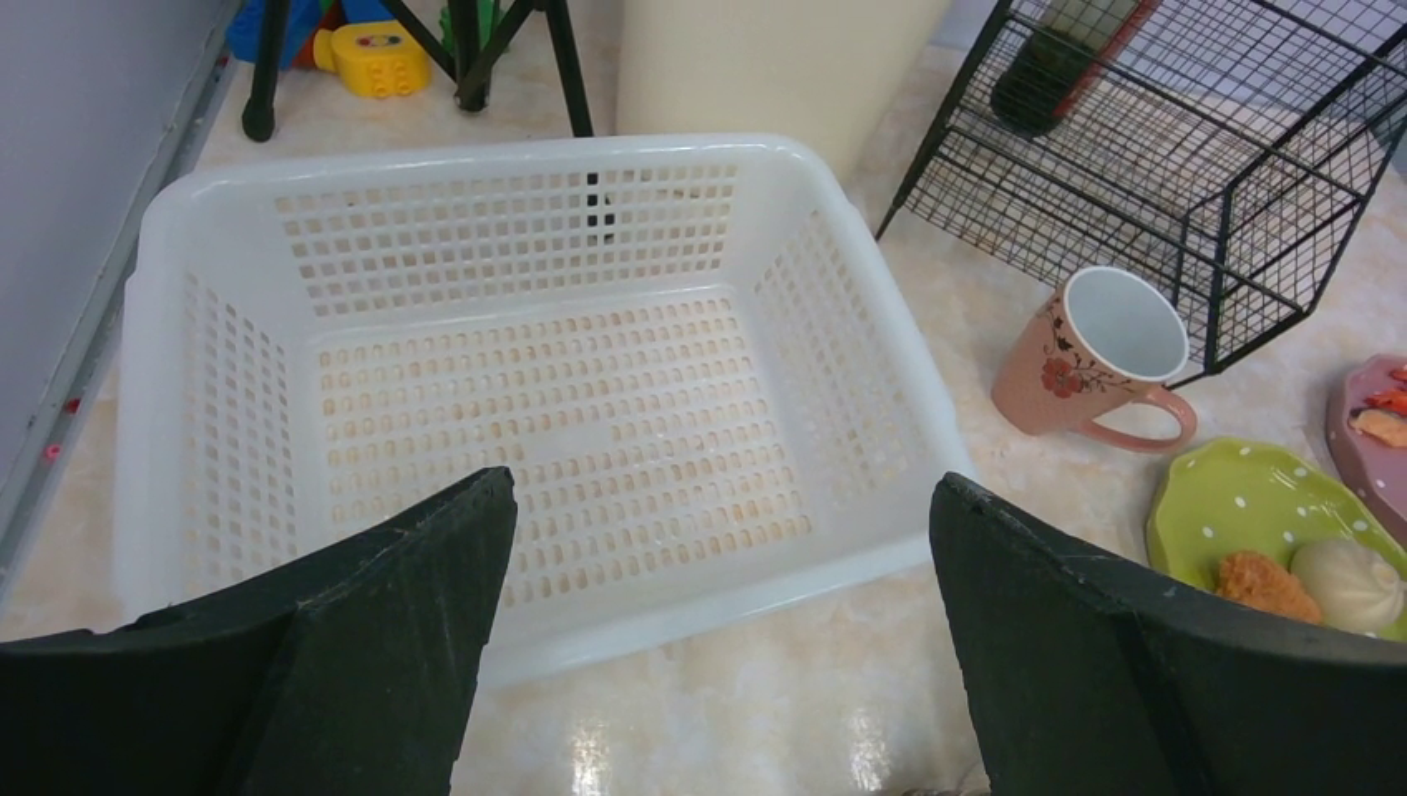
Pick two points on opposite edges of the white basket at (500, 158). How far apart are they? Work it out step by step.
True size ≈ 35.4 cm
Opposite edges: (117, 445), (941, 382)
Apparent size = √((941 - 117)² + (445 - 382)²) = 826 px
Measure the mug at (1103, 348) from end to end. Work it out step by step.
True size ≈ 11.0 cm
Opposite edges: (1090, 436), (1116, 269)
Apparent size = √((1116 - 1090)² + (436 - 269)²) = 169 px
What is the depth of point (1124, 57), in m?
0.753
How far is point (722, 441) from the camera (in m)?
0.435
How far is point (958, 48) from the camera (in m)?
0.708
